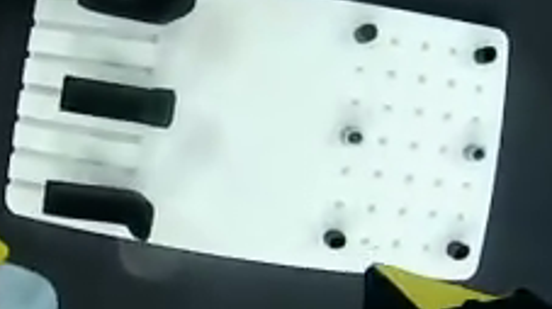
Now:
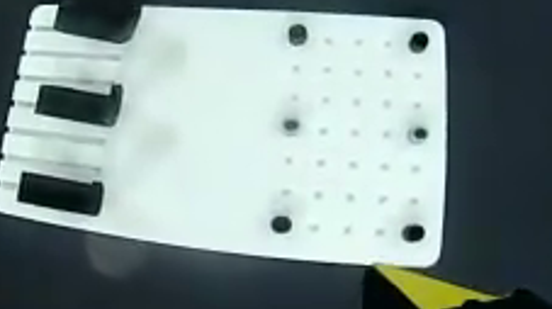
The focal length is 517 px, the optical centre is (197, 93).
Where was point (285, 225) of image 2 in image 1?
[339, 239]
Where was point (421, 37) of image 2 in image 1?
[489, 50]
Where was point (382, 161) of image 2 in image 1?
[437, 176]
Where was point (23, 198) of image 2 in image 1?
[52, 208]
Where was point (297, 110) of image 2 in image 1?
[358, 117]
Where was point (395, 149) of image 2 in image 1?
[449, 165]
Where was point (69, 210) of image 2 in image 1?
[107, 221]
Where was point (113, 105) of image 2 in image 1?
[161, 107]
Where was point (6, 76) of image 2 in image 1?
[11, 50]
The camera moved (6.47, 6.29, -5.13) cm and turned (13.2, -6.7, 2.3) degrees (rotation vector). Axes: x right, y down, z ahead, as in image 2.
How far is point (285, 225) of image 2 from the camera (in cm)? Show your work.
In image 1: (339, 239)
Lens distortion: too large to triangulate
Depth ≈ 29.2 cm
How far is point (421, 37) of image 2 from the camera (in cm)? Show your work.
In image 1: (489, 50)
Lens distortion: too large to triangulate
Depth ≈ 30.2 cm
